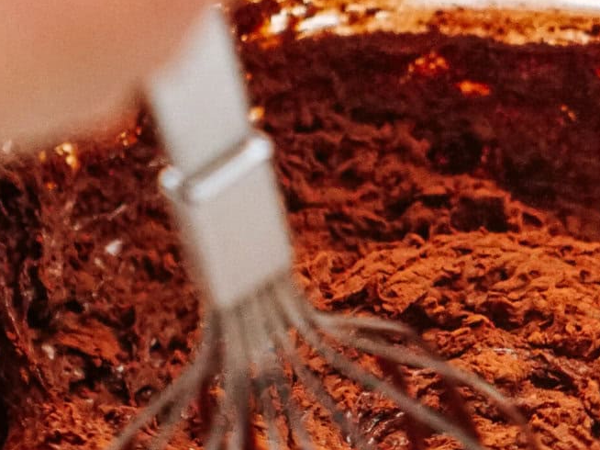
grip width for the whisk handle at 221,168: 0.019 m
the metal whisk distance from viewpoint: 0.446 m
